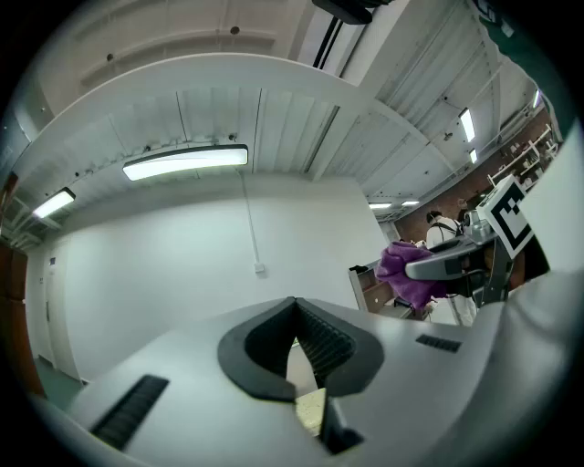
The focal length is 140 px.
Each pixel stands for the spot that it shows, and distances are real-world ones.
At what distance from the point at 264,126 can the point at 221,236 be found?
3.848 ft

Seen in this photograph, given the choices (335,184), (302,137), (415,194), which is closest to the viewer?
(302,137)

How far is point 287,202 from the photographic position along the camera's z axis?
1625 mm

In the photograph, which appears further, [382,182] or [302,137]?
[382,182]

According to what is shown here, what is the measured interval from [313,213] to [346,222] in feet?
1.588

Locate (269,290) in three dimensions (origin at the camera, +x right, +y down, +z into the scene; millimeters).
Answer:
(-201, 547, 1203)

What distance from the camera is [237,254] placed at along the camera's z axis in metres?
1.245

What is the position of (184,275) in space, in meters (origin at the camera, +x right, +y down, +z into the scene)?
(-0.968, 0.396, 1.035)

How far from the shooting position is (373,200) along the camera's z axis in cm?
343.6

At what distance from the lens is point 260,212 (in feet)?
4.841

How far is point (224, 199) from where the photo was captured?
1416 millimetres

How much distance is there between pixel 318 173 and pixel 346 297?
61.90 inches

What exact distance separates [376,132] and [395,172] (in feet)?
4.845

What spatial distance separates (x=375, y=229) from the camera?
1901 millimetres

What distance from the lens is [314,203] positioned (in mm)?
1727

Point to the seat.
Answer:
[312,411]

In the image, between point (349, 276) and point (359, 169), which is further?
point (359, 169)

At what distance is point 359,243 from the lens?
1.695 m
